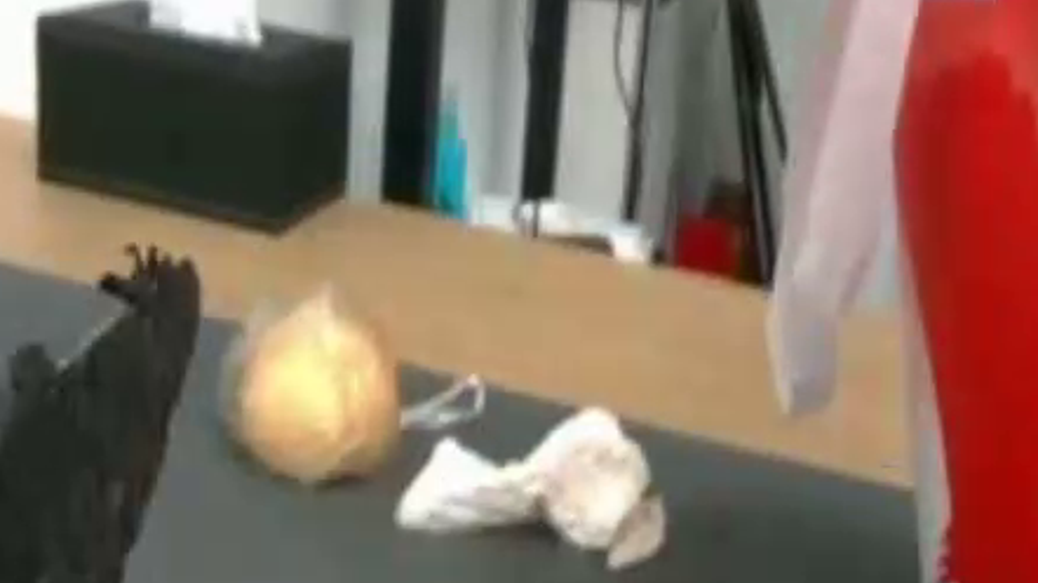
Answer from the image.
How long is the black tissue box at (177, 118) at its longest point? Give it in centimeters.
~22.7 centimetres
Estimate depth: the white tissue at (583, 483). Give it in centimeters.
~52.5 centimetres
how far apart the black tissue box at (177, 118) and the white tissue at (583, 483)
Give it in centimeters.
~45.3 centimetres
I want to know how far the black tissue box at (177, 118) is from the camera. Give it in centimeters.
~82.9 centimetres
